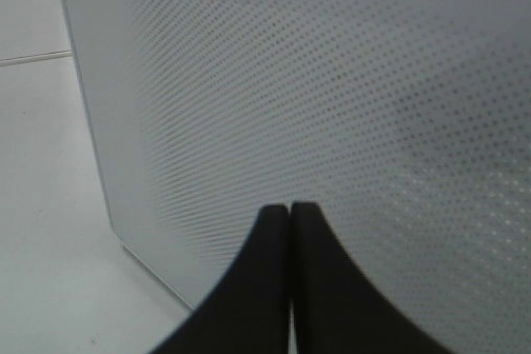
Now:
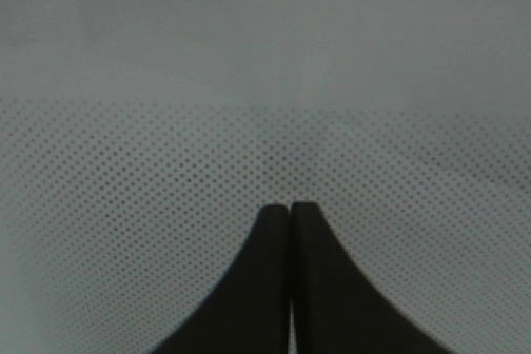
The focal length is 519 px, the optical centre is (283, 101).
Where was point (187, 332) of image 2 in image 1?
on the gripper
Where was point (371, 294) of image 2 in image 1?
on the gripper
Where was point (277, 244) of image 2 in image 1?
on the gripper
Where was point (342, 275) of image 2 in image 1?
on the gripper
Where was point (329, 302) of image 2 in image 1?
on the gripper
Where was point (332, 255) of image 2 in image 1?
on the gripper
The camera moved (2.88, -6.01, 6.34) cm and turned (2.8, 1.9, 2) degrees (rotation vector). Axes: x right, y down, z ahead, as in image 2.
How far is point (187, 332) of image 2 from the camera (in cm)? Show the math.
Same point in image 1: it moves with the camera, so can't triangulate
Depth by eye ~ 7.2 cm
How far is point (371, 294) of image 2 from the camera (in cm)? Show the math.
Same point in image 1: it moves with the camera, so can't triangulate
Depth by eye ~ 8.1 cm
